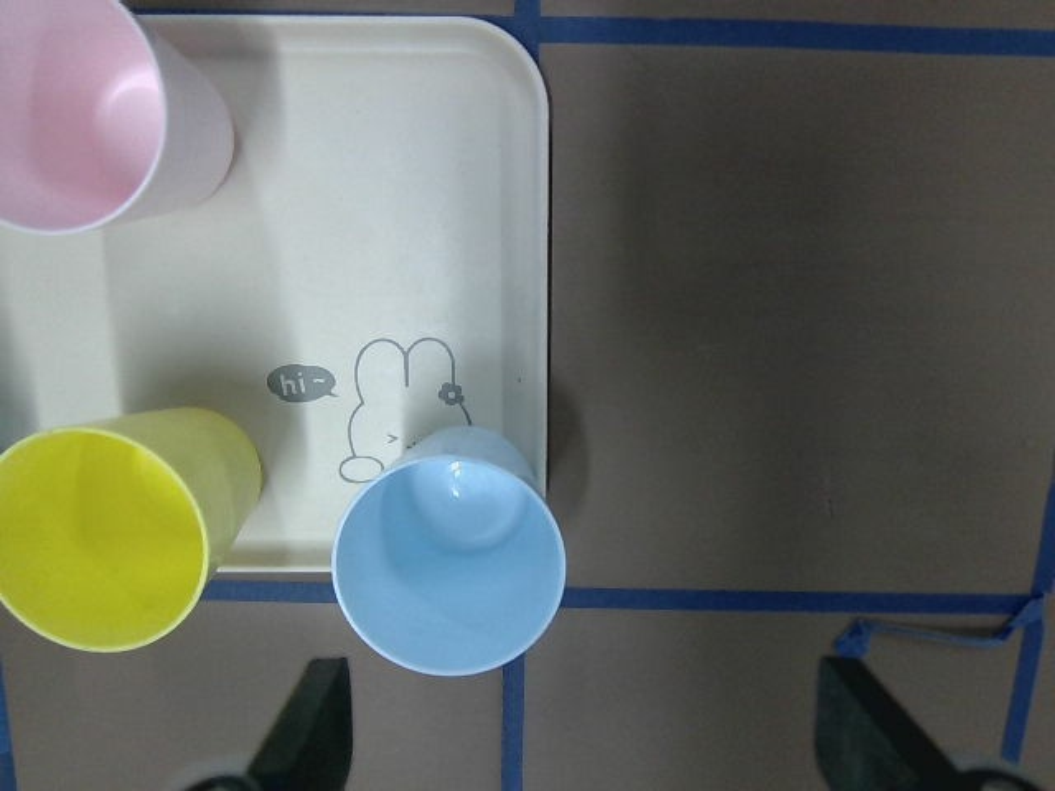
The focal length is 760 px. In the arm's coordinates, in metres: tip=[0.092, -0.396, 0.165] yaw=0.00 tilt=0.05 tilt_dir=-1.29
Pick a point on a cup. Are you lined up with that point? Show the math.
Cup: pixel (122, 510)
Going straight down, the gripper lands at: (556, 464)
Error right in the picture ≈ -0.176 m
Error up in the picture ≈ -0.007 m
Picture right, in the arm's axes = (cos(yaw), sin(yaw)) = (cos(0.00), sin(0.00)) = (1.000, 0.000)
Picture up, in the arm's axes = (-sin(yaw), cos(yaw)) = (0.000, 1.000)
Move = error right × picture right + error up × picture up = -0.176 × (1.000, 0.000) + (-0.007) × (0.000, 1.000) = (-0.176, -0.007) m
Target = tip + move = (0.092, -0.396) + (-0.176, -0.007) = (-0.084, -0.403) m
Length of the move = √((-0.176)² + (-0.007)²) = 0.176 m
Lined up (within 0.02 m)? 0.176 ≥ 0.02, so no
